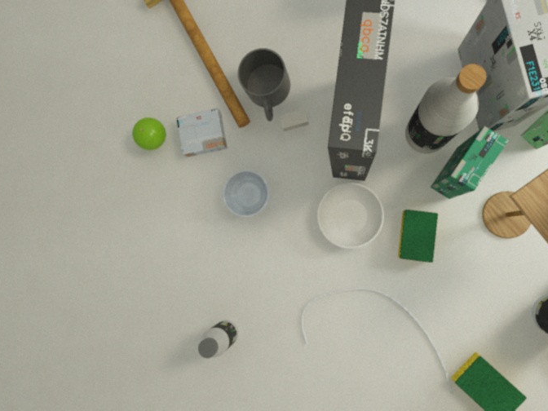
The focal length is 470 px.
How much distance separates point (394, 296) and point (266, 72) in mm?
475

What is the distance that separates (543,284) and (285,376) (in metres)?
0.476

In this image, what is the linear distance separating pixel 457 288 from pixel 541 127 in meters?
0.297

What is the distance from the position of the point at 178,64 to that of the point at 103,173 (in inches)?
10.21

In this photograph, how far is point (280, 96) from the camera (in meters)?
0.847

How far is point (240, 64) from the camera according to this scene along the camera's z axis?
819 millimetres

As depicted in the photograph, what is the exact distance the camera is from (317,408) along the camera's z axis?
83.6 cm

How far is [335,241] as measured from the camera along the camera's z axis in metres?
0.818

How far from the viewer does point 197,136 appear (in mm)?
873

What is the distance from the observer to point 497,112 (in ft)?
2.381

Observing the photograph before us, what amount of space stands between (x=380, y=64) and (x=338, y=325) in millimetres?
477

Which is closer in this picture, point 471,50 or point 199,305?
point 471,50

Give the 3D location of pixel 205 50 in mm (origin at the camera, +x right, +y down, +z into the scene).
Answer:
(-129, -293, 884)

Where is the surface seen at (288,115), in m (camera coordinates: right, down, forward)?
(0.026, -0.165, 0.853)

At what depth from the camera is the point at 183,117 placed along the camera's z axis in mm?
879

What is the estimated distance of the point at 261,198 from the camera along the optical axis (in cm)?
86.9

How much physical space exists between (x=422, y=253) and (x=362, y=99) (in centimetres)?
34.6

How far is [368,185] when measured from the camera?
84.8 centimetres

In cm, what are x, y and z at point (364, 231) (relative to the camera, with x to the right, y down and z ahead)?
(16.1, 4.6, 83.5)
